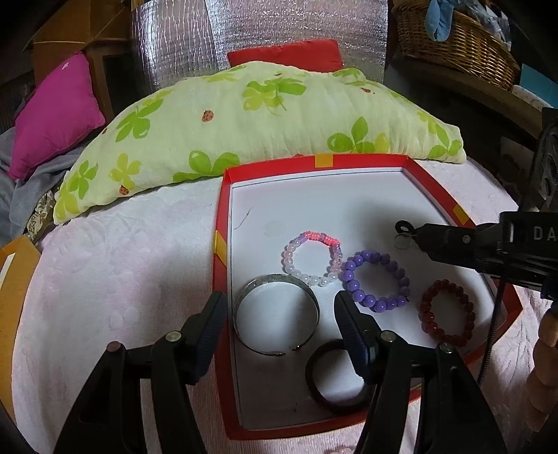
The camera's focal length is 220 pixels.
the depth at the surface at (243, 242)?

20.0 cm

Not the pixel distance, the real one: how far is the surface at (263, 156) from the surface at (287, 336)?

23.5 cm

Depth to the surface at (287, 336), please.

13.8 cm

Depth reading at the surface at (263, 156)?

28.3 cm

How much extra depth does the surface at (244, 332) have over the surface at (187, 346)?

7.0 cm

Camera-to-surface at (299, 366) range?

12.4 cm

